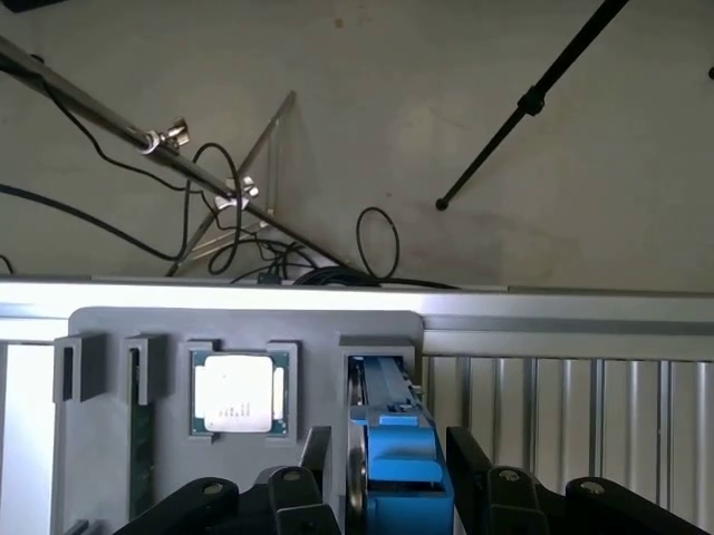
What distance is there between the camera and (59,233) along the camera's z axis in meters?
1.101

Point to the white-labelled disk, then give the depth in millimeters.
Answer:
(402, 473), 95 millimeters

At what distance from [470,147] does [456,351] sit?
93.6 centimetres

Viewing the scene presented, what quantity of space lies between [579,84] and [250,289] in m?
1.153

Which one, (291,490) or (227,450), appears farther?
(227,450)

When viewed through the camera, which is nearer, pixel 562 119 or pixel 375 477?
pixel 375 477

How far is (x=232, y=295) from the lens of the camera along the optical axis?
257 millimetres

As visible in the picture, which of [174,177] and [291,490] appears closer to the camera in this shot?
[291,490]

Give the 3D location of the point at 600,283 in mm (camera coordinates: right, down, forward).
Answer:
(604, 27, 1076)

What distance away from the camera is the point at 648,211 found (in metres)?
1.081

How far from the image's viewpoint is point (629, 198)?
3.551 feet

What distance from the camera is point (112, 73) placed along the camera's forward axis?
1.108 metres

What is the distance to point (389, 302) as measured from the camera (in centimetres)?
25.7

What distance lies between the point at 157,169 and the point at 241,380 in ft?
3.345

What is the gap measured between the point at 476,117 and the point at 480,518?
1130 millimetres

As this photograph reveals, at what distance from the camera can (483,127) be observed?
109.5 cm

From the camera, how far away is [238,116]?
3.601 ft

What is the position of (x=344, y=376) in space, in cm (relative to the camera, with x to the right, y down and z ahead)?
(-0.6, 5.1, 21.7)
